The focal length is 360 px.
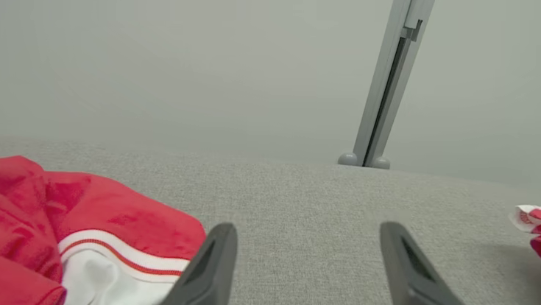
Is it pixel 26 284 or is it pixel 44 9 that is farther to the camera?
pixel 44 9

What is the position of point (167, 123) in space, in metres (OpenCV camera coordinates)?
(-0.182, -0.049, 0.688)

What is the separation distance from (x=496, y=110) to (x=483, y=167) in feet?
0.413

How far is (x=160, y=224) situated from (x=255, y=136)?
1.611ft

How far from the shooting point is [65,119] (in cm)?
68.1

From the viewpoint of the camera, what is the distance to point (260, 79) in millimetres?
657

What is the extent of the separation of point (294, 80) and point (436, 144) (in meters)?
0.318

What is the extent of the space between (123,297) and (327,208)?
0.170 metres

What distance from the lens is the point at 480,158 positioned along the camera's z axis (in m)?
0.718

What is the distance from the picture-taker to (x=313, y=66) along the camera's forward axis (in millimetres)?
650

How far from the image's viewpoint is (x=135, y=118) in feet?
2.239

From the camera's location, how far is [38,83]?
2.147 feet

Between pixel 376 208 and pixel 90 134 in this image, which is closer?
pixel 376 208

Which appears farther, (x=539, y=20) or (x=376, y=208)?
(x=539, y=20)

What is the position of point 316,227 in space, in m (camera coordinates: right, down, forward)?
(0.035, 0.056, 0.267)

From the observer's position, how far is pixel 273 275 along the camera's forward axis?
21.6cm

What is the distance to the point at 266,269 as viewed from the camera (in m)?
0.220

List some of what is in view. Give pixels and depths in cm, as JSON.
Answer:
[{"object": "post", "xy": [390, 74], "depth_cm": 66.8}]
